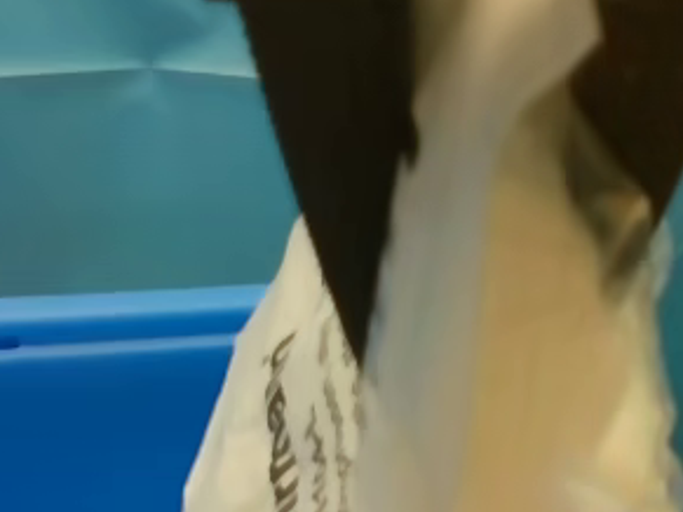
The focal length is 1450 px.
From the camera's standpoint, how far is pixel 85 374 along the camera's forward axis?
0.29m

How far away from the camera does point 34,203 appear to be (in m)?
0.46

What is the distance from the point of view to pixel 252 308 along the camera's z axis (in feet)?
0.96

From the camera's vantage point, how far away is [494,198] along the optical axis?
0.10 metres

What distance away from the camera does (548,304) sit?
0.10m

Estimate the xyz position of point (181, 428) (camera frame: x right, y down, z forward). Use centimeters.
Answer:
(-3.3, 3.6, 30.4)

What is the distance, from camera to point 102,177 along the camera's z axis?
458mm

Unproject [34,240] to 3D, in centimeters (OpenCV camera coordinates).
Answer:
(-9.6, -0.4, 46.2)

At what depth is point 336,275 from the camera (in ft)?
0.38

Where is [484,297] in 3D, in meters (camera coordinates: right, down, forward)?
(0.010, 0.003, 0.104)

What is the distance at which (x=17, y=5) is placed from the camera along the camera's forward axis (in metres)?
0.43

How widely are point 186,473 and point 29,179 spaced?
0.17m

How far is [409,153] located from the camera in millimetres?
109

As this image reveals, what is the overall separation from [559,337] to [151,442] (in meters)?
0.21

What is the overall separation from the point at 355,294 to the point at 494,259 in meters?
0.02
